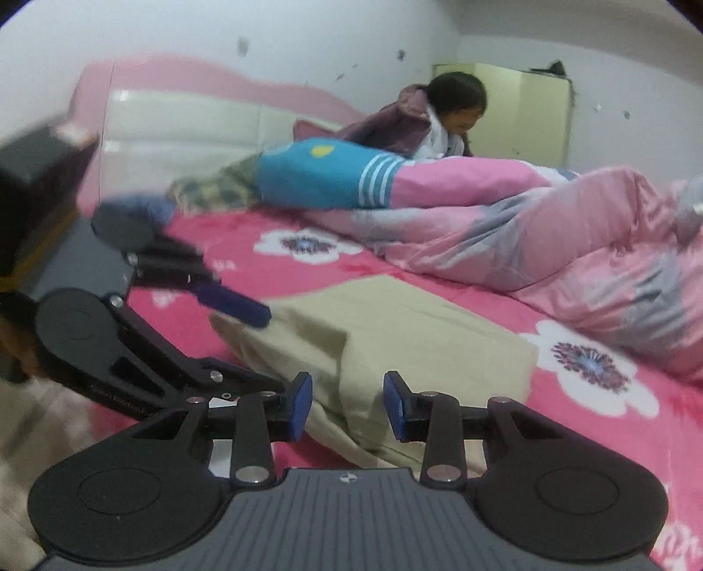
lens-to-spot at pixel (545, 413) distance:
25.5 centimeters
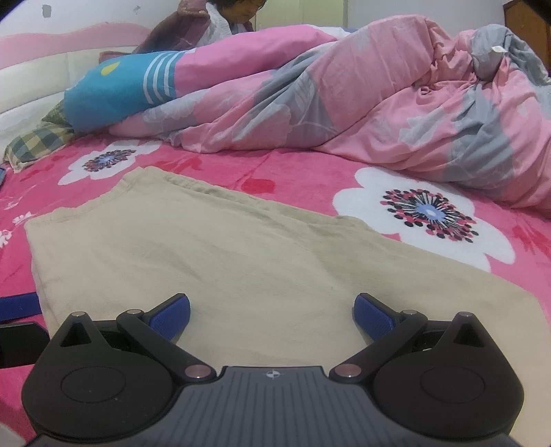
lens-to-spot at pixel (427, 311) distance:
12.6 centimeters
